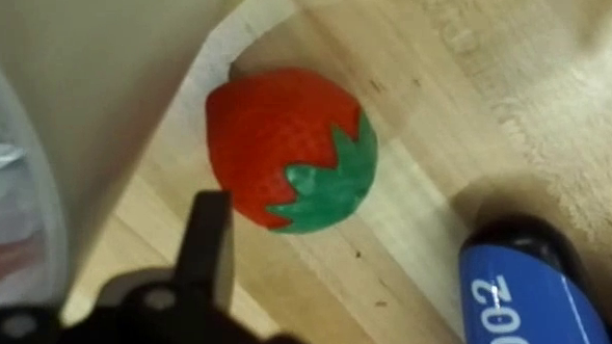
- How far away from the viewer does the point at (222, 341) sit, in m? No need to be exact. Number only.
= 0.10
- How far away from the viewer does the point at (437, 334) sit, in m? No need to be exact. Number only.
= 0.26
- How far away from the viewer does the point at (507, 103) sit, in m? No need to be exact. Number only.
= 0.21
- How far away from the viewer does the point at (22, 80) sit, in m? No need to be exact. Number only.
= 0.11
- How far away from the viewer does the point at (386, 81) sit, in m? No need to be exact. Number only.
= 0.22
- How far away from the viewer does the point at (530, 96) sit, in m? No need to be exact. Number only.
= 0.21
